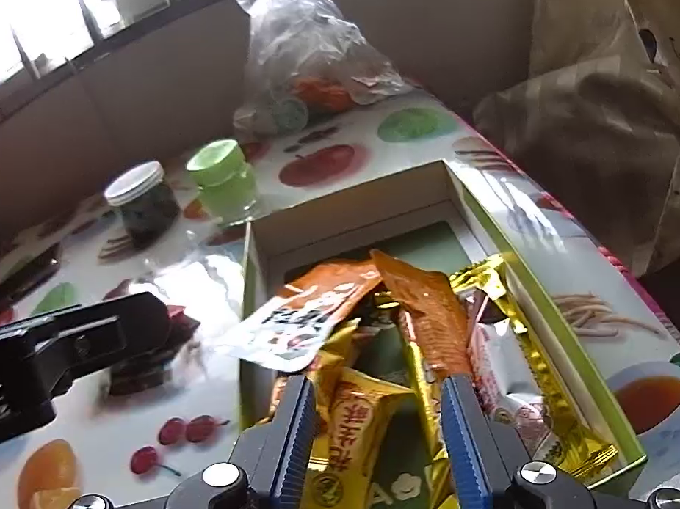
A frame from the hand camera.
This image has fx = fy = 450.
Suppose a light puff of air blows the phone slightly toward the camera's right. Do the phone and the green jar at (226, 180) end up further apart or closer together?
Closer together.

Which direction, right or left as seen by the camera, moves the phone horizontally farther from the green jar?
Left.

